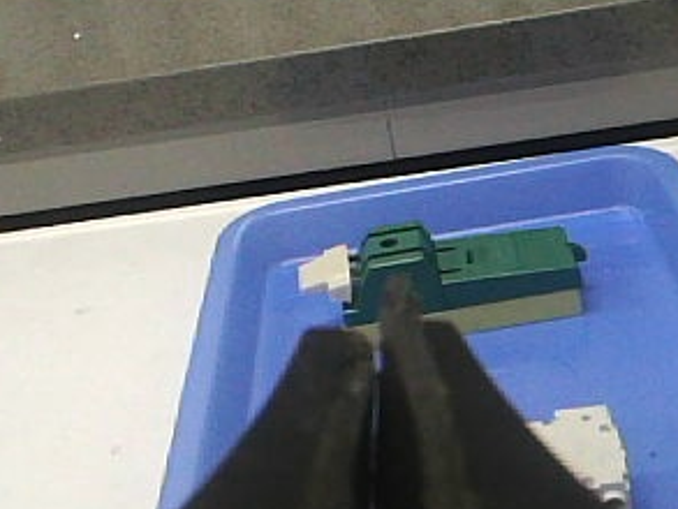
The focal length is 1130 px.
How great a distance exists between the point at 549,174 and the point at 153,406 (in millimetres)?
252

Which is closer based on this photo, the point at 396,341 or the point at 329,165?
the point at 396,341

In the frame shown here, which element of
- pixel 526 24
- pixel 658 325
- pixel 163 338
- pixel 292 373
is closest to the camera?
pixel 292 373

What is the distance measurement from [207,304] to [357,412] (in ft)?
1.615

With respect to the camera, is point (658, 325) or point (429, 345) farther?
point (658, 325)

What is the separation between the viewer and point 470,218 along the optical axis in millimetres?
653

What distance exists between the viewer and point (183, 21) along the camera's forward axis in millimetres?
795

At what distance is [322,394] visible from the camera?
102 mm

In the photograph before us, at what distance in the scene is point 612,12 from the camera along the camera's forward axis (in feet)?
2.182

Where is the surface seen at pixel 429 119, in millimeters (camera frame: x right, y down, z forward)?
(58, -86, 719)

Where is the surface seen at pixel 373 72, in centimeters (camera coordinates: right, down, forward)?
(2.2, -11.3, 69.8)

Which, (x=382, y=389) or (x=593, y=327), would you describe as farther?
(x=593, y=327)

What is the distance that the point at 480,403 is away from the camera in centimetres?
9.8

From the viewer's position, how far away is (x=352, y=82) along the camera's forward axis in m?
0.704

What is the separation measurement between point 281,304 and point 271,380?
6.8 centimetres

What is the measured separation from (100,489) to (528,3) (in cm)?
38.1

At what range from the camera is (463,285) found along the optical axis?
553 millimetres

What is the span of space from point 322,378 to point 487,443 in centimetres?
2.0

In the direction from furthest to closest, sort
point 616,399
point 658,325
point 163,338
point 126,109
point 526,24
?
point 126,109 > point 526,24 > point 163,338 > point 658,325 > point 616,399

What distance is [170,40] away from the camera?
76.6cm

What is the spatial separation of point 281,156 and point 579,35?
8.14 inches

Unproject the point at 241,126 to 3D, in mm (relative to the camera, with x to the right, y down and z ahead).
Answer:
(-63, -83, 727)

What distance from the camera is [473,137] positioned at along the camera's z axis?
72.6cm
